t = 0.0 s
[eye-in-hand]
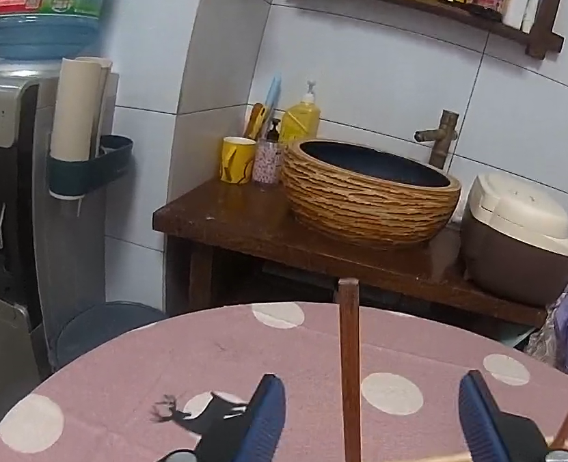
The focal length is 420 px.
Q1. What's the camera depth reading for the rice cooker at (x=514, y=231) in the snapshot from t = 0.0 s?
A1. 0.625 m.

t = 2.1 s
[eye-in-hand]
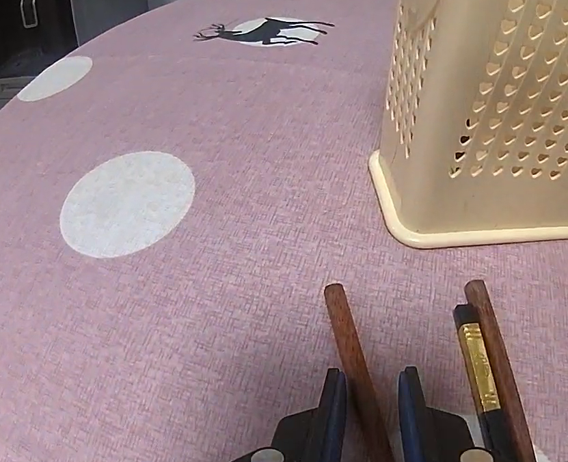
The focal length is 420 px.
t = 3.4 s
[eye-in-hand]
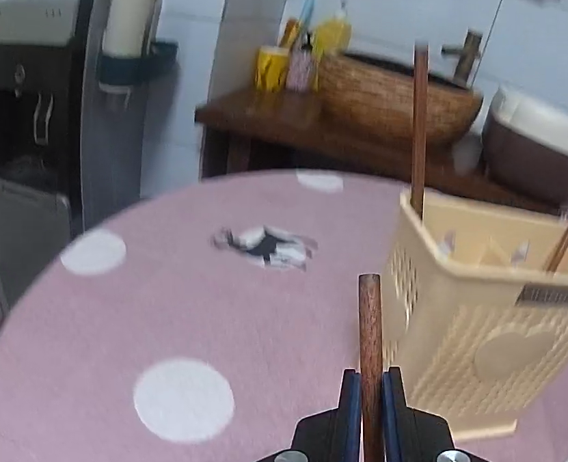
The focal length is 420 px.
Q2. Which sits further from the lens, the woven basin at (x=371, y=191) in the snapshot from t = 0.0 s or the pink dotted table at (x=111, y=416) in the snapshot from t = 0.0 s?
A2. The woven basin.

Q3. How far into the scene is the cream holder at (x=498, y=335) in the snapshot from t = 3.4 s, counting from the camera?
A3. 0.191 m.

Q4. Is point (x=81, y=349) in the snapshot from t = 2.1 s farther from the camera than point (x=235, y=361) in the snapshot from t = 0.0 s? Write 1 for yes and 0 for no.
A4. 0

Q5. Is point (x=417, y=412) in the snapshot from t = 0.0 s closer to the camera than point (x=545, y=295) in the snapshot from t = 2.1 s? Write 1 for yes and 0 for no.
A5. 0

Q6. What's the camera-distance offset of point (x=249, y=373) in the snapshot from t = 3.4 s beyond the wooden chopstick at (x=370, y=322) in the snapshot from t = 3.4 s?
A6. 0.172 m.

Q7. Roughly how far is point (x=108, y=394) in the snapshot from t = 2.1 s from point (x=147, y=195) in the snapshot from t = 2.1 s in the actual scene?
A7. 0.095 m.

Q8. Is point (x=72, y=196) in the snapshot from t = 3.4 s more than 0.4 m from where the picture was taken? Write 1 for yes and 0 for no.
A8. 1

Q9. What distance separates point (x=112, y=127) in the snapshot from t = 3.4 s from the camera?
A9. 0.843 m.

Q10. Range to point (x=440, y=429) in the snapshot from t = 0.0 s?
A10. 0.375 m.

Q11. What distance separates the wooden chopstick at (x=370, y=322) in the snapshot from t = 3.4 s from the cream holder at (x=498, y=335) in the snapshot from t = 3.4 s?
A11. 0.111 m.

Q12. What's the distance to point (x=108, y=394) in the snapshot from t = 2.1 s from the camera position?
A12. 0.127 m.

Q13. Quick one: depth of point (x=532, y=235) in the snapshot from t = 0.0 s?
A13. 0.612 m.

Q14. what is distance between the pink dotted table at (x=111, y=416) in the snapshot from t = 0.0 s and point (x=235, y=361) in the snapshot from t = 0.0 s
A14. 0.153 m.

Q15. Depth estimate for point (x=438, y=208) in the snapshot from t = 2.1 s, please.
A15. 0.150 m.

